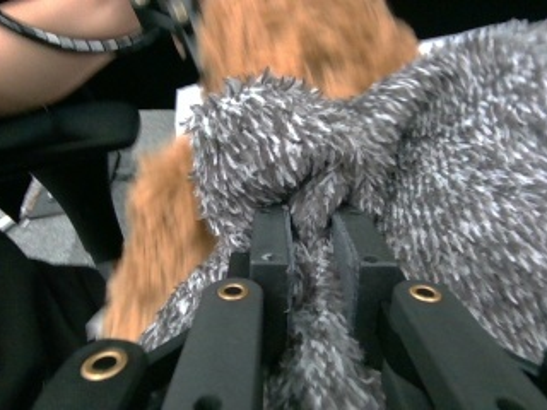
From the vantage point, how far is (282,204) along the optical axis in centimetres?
9.8

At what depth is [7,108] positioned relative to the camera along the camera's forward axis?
15.62 inches

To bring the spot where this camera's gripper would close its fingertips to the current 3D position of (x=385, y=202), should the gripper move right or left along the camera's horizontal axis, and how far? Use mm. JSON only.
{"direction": "right", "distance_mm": 25}

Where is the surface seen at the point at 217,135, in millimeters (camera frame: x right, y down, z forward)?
(-15, -18, 98)

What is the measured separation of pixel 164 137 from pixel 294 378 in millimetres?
1612

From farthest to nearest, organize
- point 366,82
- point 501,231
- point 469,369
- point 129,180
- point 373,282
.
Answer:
point 129,180 → point 366,82 → point 501,231 → point 373,282 → point 469,369

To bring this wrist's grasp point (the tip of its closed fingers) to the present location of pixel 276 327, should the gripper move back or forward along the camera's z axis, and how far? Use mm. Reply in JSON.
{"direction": "back", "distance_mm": 37}

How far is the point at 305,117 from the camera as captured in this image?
0.321 ft

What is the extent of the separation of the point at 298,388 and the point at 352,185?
0.052m

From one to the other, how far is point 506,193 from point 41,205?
1600mm

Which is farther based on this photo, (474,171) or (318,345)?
(474,171)

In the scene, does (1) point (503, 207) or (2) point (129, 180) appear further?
(2) point (129, 180)

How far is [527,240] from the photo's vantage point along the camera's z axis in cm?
9.2

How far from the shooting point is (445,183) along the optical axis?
4.41 inches

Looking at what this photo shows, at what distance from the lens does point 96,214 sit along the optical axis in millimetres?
543

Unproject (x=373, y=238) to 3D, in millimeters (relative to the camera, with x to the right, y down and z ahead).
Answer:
(22, 7, 83)

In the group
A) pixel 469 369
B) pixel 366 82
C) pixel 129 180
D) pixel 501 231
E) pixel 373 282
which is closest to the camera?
pixel 469 369

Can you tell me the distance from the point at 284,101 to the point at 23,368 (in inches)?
13.41

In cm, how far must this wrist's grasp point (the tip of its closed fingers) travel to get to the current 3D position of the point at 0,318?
34.8

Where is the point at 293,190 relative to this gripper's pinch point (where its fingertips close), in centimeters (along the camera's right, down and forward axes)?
(-0.3, -1.0, -1.7)

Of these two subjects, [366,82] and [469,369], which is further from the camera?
[366,82]

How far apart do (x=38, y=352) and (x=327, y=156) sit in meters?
0.353

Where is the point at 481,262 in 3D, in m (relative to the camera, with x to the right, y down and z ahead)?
(0.052, 0.014, 0.093)

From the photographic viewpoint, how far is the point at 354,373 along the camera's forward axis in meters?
0.072

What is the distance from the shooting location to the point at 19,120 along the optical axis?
1.480ft

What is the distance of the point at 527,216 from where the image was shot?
9.5cm
